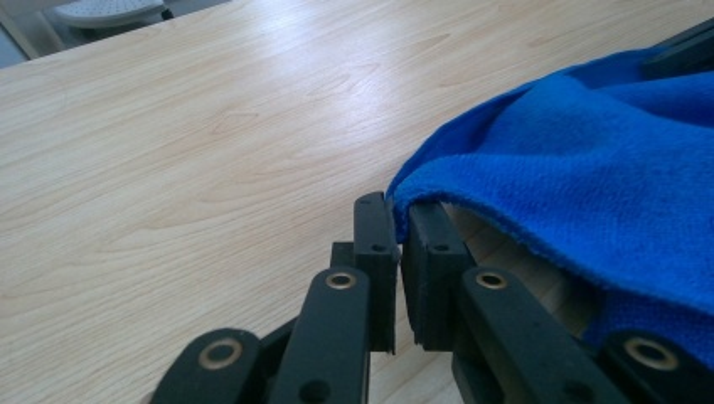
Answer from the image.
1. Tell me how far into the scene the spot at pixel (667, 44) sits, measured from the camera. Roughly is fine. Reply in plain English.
I'd say 22 cm.
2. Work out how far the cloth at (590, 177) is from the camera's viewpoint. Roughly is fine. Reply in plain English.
Approximately 10 cm.
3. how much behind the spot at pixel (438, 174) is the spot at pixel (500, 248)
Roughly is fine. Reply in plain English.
The spot at pixel (500, 248) sits 6 cm further back.
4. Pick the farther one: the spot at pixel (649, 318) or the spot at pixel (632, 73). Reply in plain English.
It's the spot at pixel (632, 73).
